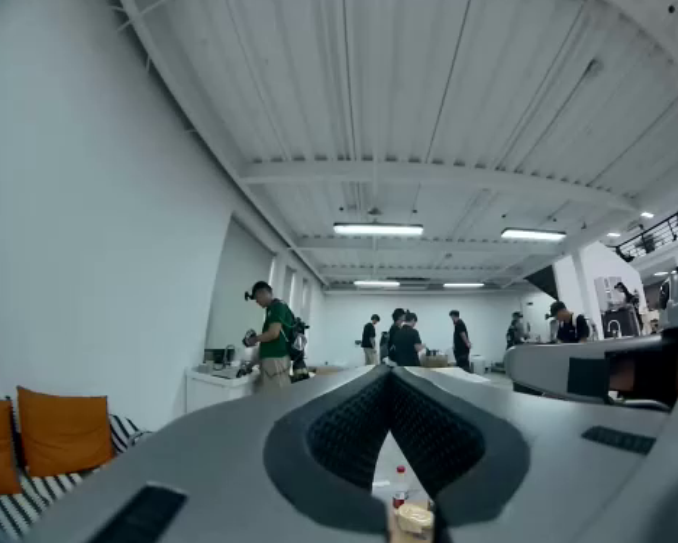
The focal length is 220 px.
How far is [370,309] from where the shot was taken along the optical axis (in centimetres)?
545.7

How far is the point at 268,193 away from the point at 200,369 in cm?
211.1

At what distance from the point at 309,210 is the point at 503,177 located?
2.495 metres

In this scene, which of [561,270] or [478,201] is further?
[561,270]

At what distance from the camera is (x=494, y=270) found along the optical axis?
4.472 m

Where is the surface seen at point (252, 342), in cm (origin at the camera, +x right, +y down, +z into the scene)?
(-80.6, 65.1, 199.2)

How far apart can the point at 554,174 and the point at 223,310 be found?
418.4 cm

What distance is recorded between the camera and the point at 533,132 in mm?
1258

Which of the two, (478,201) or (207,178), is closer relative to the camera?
(207,178)

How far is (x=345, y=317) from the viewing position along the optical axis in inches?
216.24

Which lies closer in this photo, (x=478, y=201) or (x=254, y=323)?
(x=478, y=201)

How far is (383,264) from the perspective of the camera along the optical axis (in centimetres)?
497.0

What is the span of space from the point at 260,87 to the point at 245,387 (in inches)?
96.10

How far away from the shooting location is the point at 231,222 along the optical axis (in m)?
2.622

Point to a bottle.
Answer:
(400, 478)

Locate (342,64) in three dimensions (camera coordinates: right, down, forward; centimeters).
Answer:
(-4.4, -139.5, 114.8)

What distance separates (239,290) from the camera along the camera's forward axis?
288.1 cm

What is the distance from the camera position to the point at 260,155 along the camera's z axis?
210.4cm
